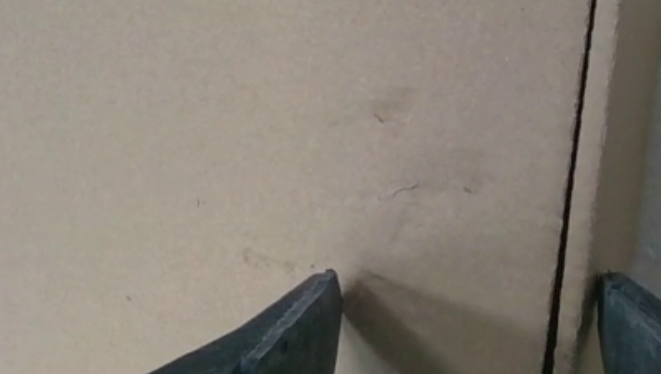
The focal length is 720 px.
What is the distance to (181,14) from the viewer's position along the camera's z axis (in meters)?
0.182

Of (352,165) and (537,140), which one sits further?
(352,165)

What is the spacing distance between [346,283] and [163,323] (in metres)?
0.052

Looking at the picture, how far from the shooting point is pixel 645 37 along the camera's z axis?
15.6 centimetres

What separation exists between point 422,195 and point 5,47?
13.2 cm

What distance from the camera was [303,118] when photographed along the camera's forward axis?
16.4 centimetres

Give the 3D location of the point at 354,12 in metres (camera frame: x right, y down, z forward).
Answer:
(0.005, -0.038, 0.157)

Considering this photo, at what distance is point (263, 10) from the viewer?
17.0 centimetres

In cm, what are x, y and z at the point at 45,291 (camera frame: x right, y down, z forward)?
(-7.2, 2.7, 20.7)

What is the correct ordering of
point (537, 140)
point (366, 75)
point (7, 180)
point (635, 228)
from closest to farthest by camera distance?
point (537, 140)
point (366, 75)
point (635, 228)
point (7, 180)

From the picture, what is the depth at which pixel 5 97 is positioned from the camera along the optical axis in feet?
0.706

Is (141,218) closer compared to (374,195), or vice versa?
(374,195)

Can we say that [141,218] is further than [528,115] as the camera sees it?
Yes

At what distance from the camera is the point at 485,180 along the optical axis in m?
0.141

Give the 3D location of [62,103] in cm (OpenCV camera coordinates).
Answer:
(-6.8, -2.2, 20.3)

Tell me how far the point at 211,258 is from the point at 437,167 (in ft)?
0.200

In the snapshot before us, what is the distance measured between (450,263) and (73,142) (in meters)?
0.109

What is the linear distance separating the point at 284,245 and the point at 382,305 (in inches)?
1.07

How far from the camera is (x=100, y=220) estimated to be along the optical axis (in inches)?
7.72

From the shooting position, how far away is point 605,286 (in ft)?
0.446

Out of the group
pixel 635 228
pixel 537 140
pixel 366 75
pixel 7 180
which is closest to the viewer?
pixel 537 140

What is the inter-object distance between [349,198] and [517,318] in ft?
0.144

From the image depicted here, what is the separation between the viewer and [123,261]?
19.2cm
